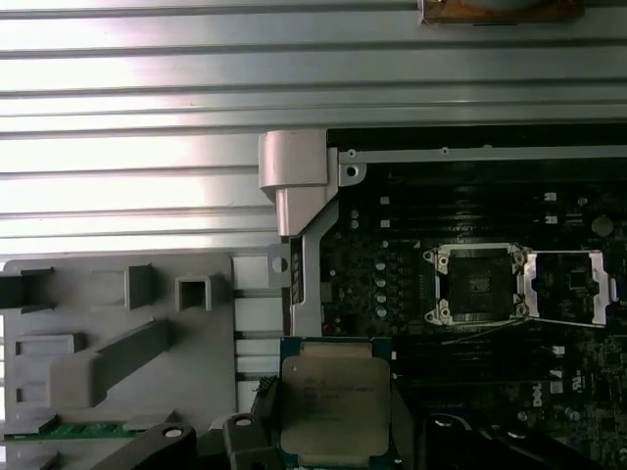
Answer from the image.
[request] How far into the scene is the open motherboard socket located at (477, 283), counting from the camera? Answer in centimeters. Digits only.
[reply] 35.1
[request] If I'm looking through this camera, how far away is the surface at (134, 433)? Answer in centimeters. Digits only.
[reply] 34.0
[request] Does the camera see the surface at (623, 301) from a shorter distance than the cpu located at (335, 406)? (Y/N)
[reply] N
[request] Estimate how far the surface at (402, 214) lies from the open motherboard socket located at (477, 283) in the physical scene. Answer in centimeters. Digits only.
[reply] 9.3
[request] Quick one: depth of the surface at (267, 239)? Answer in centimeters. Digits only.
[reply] 37.4
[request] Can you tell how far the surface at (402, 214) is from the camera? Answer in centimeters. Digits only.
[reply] 35.1
